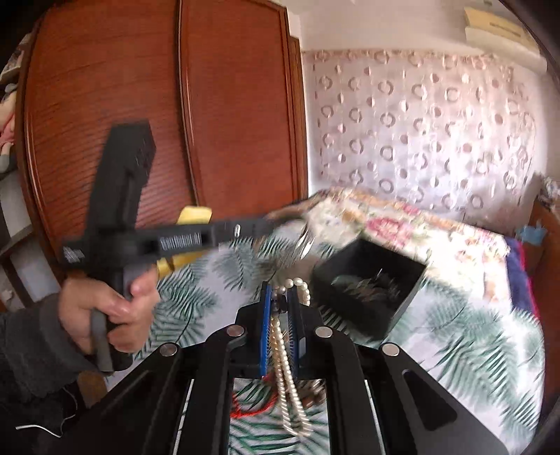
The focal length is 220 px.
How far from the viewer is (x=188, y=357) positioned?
0.068 meters

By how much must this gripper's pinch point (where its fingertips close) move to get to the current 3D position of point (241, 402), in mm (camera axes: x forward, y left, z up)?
(50, 42, -144)

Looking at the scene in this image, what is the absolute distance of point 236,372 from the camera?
6.6 cm

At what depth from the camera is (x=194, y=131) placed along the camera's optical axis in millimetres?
802

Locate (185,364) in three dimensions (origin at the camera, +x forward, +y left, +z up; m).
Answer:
(0.065, 0.035, -0.048)

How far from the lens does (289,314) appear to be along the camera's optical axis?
0.095m

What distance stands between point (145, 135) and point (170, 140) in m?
0.811

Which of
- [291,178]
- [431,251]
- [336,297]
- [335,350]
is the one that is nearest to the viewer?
[335,350]

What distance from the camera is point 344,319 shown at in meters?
0.265

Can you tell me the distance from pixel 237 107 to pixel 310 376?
3.663 feet

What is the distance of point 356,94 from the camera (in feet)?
5.403

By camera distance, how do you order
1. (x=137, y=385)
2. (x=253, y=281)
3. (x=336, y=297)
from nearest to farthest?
(x=137, y=385)
(x=336, y=297)
(x=253, y=281)

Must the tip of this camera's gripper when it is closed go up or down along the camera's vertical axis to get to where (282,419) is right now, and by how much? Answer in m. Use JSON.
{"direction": "down", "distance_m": 0.150}

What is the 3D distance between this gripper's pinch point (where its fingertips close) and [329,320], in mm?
178

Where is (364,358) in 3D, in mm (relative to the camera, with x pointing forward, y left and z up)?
(68, -33, -47)

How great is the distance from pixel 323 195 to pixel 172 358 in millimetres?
1417

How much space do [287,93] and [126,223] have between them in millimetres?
1337

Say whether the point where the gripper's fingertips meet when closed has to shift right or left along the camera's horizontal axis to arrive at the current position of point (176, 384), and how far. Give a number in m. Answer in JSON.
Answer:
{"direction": "left", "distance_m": 0.037}

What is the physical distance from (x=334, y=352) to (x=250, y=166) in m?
1.133

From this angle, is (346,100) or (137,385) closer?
(137,385)

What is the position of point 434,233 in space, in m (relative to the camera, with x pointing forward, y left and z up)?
(0.949, -0.848, 0.011)

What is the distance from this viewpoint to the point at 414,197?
1.726 meters

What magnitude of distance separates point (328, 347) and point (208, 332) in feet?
0.818

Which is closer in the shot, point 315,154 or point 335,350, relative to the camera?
point 335,350

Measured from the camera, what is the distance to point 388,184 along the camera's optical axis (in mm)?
1858

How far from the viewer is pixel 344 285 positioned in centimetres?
31.9

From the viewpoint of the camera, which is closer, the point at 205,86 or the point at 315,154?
the point at 205,86
